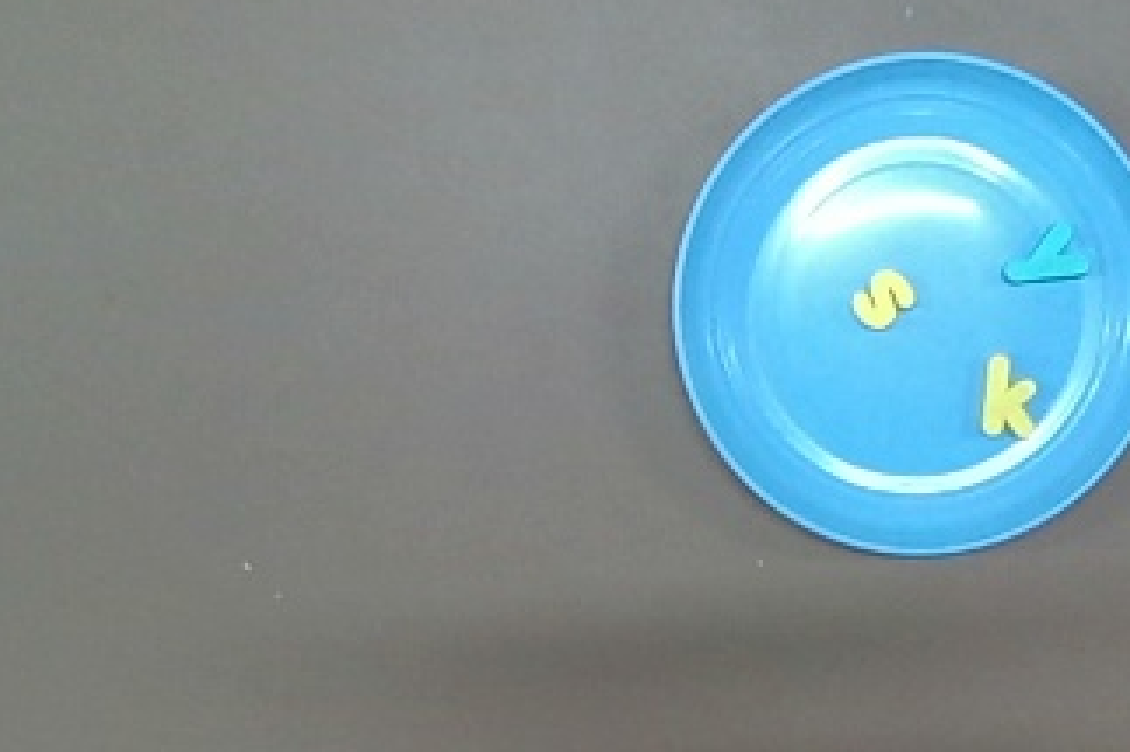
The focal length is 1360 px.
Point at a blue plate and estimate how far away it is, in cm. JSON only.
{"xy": [925, 295], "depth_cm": 55.1}
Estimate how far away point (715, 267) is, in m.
0.54
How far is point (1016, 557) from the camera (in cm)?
57.2
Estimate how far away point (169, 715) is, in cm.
58.0
